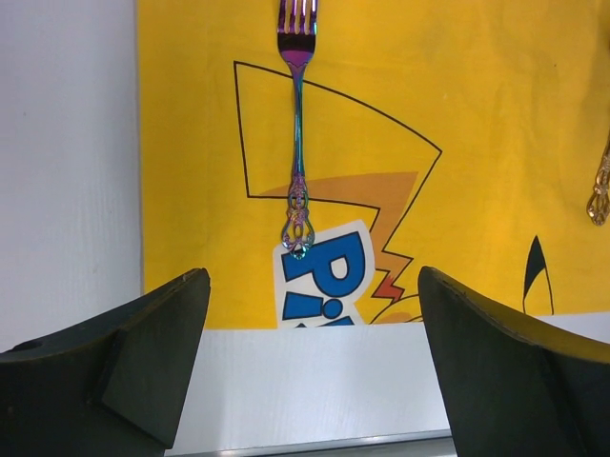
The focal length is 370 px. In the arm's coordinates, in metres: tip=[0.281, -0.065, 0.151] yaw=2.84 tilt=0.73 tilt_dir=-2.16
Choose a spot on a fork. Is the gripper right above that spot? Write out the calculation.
Fork: pixel (297, 143)
Spot straight below the gripper: (269, 225)
Gap right in the picture: about 0.021 m
Gap up in the picture: about 0.060 m
Picture right, in the arm's axes = (cos(yaw), sin(yaw)) = (cos(2.84), sin(2.84)) = (-0.955, 0.297)
Picture up, in the arm's axes = (-sin(yaw), cos(yaw)) = (-0.297, -0.955)
Move = gap right * picture right + gap up * picture up = 0.021 * (-0.955, 0.297) + 0.060 * (-0.297, -0.955) = (-0.038, -0.051) m
New position = tip + move = (0.281, -0.065) + (-0.038, -0.051) = (0.243, -0.116) m
Distance to move = sqrt((-0.038)^2 + (-0.051)^2) = 0.064 m
Lined up (within 0.02 m)? 0.064 >= 0.02, so no
